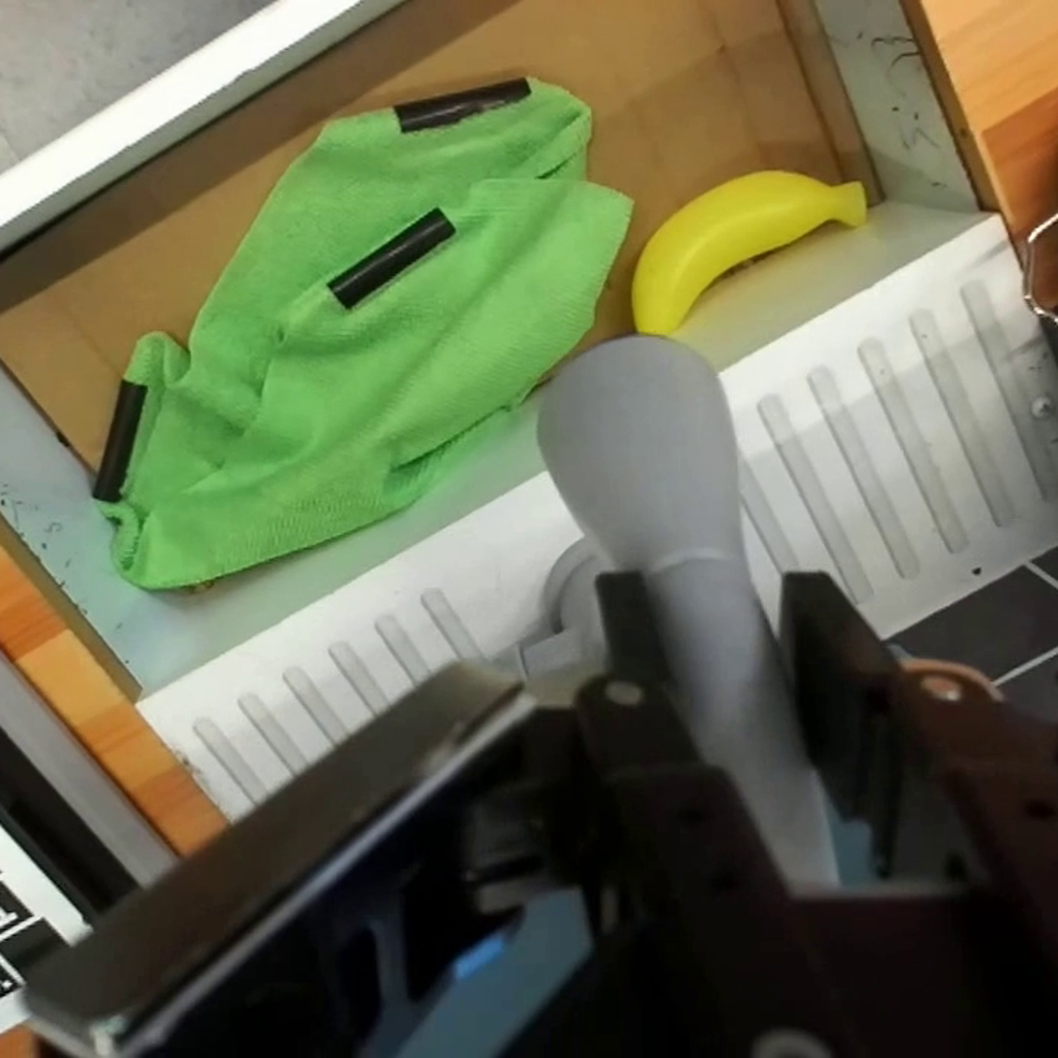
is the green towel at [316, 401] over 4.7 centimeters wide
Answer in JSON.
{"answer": true}
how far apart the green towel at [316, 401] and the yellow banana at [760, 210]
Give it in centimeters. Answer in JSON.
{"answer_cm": 18.1}
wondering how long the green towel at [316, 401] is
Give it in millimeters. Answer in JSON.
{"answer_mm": 246}
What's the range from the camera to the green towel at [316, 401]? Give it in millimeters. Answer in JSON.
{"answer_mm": 413}
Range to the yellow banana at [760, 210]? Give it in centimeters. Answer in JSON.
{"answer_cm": 39.9}
